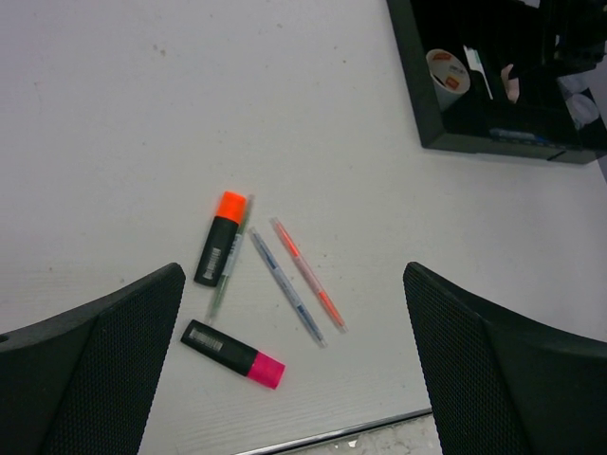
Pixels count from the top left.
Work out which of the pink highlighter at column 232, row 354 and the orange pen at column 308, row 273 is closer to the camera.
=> the pink highlighter
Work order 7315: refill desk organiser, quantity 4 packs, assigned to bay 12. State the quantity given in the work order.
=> The work order gives a quantity of 4 packs.
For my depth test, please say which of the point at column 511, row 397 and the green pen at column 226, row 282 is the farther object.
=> the green pen at column 226, row 282
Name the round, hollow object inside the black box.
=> A roll of tape
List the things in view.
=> Two highlighters, three slim pens, a black box holding tape and other items
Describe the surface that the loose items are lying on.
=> A plain, pale whitish tabletop
